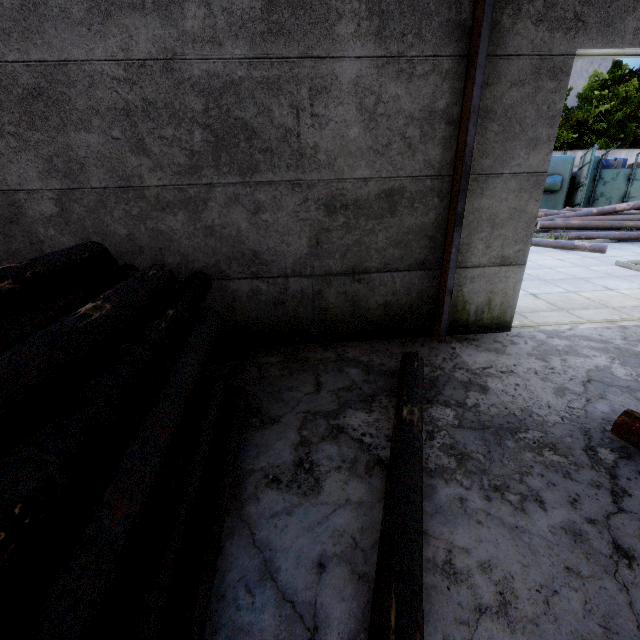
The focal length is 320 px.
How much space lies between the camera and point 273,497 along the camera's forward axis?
2795 millimetres

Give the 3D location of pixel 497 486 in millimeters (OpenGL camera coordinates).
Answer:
(1569, -1472, -2828)

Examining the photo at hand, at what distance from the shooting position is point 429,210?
4621 millimetres

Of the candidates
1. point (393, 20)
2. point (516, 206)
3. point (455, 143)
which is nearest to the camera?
point (393, 20)

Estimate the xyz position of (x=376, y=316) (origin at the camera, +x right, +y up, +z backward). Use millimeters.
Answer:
(926, 57, -5242)

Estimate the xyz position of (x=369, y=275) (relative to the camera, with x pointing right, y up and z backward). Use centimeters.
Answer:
(77, 69, -495)

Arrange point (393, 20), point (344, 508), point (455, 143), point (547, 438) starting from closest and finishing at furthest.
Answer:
point (344, 508) < point (547, 438) < point (393, 20) < point (455, 143)

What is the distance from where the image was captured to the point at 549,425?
3486 millimetres

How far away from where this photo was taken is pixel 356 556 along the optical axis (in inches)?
92.1

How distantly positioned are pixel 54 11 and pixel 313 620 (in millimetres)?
6152

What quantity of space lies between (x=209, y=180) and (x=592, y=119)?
28.2m

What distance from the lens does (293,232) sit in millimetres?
4609

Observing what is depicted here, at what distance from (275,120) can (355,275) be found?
232 cm

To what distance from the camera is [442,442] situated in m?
3.31

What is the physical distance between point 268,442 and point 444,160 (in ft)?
14.0

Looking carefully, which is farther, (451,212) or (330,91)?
(451,212)

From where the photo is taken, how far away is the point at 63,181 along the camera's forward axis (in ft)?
13.6

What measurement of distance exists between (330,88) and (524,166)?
2.87 metres

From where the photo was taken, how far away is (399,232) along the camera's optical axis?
4.72 metres

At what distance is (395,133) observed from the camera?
13.8ft

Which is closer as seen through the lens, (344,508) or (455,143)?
(344,508)

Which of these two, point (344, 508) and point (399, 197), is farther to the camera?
point (399, 197)

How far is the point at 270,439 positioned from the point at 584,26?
6.13 metres
